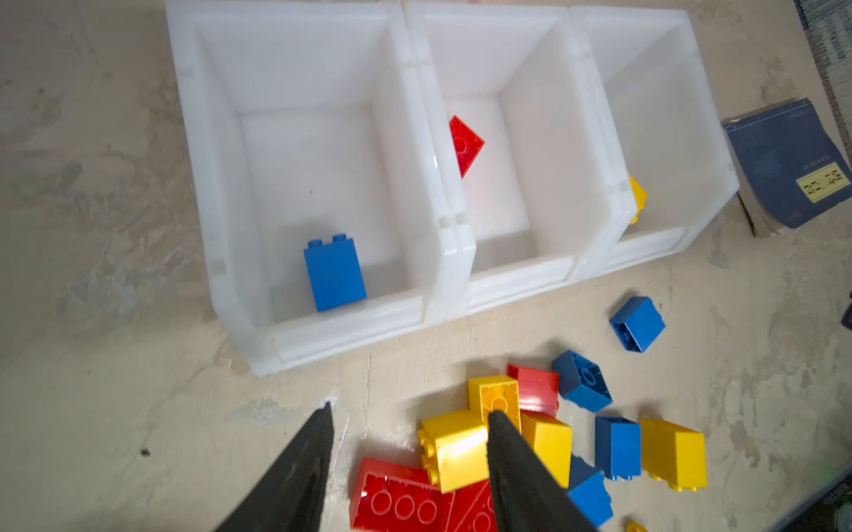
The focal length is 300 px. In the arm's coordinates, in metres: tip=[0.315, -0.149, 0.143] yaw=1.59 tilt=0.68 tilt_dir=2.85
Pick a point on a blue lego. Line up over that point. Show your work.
Blue lego: pixel (334, 273)
Where the gripper would land: (364, 364)
Error right in the image ≈ -0.024 m
Error up in the image ≈ 0.057 m
Image right, in the arm's axes = (cos(yaw), sin(yaw)) = (cos(1.59), sin(1.59)) = (-0.019, 1.000)
Image up, in the arm's axes = (-sin(yaw), cos(yaw)) = (-1.000, -0.019)
Move = error right × image right + error up × image up = -0.024 × (-0.019, 1.000) + 0.057 × (-1.000, -0.019) = (-0.057, -0.025) m
Goal = tip + move = (0.315, -0.149) + (-0.057, -0.025) = (0.258, -0.174) m
Length of the move = √((-0.057)² + (-0.025)²) = 0.062 m
Lined up before the move (within 0.02 m)? 0.062 ≥ 0.02, so no
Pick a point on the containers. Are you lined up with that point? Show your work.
Containers: pixel (294, 346)
Where the gripper would land: (364, 364)
Error right in the image ≈ -0.045 m
Error up in the image ≈ 0.017 m
Image right, in the arm's axes = (cos(yaw), sin(yaw)) = (cos(1.59), sin(1.59)) = (-0.019, 1.000)
Image up, in the arm's axes = (-sin(yaw), cos(yaw)) = (-1.000, -0.019)
Move = error right × image right + error up × image up = -0.045 × (-0.019, 1.000) + 0.017 × (-1.000, -0.019) = (-0.016, -0.045) m
Goal = tip + move = (0.315, -0.149) + (-0.016, -0.045) = (0.299, -0.194) m
Length of the move = √((-0.016)² + (-0.045)²) = 0.048 m
Lined up (within 0.02 m)? 0.048 ≥ 0.02, so no
